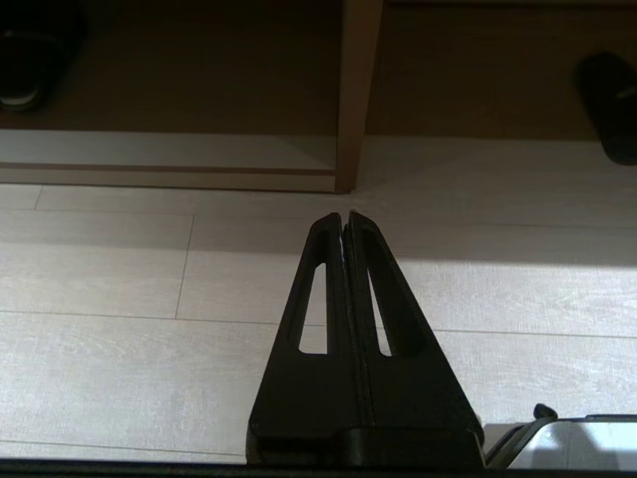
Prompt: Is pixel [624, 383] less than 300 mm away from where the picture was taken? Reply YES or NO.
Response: NO

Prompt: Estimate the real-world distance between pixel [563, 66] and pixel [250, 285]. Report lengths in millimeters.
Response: It's about 812 mm.

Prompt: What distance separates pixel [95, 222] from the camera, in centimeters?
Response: About 79.2 cm.

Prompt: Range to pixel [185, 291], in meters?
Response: 0.735 m from the camera.

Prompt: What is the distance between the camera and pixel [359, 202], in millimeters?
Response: Around 794 mm.

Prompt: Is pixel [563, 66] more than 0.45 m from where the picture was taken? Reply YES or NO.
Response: YES

